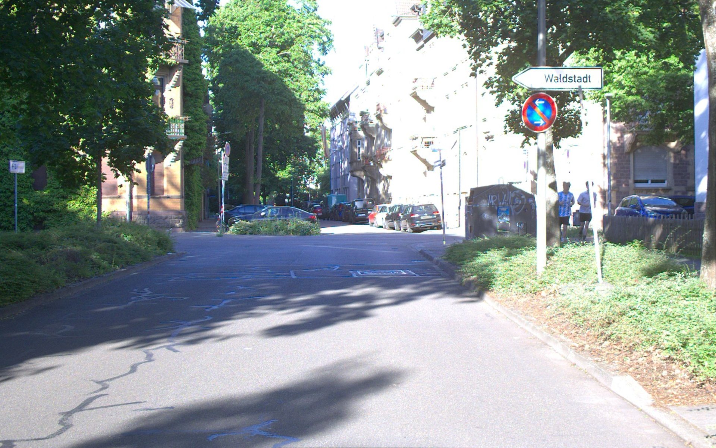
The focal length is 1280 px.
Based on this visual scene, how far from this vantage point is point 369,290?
2236cm

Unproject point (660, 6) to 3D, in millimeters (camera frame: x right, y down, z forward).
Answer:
(5026, -3480, 21023)

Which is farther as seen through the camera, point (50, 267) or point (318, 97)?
point (318, 97)

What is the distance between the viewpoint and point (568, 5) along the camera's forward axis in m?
21.5

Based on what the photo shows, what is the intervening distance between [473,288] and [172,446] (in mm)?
14981

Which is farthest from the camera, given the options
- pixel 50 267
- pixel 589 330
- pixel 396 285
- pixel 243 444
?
pixel 396 285

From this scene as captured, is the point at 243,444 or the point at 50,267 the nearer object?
the point at 243,444

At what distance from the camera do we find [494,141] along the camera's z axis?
6375 centimetres

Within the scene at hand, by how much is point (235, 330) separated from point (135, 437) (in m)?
6.81

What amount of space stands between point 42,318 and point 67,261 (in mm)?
7298

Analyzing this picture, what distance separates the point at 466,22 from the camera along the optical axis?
27.3 metres

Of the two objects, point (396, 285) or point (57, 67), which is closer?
point (57, 67)

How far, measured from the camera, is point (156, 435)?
28.2 feet

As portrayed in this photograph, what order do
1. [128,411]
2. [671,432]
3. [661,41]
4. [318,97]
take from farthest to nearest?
[318,97]
[661,41]
[128,411]
[671,432]

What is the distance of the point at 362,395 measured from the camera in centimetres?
1030

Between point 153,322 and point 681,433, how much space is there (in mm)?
9457

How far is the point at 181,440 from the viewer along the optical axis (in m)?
8.30

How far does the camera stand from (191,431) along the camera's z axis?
28.2 feet

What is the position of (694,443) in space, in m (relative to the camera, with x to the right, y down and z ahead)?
(2.20, 1.44, 8.28)

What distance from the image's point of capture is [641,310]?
42.0 feet

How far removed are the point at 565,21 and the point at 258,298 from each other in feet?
23.2

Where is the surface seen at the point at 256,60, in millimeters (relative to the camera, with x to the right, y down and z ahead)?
(-6101, -9703, 78574)

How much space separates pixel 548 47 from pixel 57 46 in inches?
358
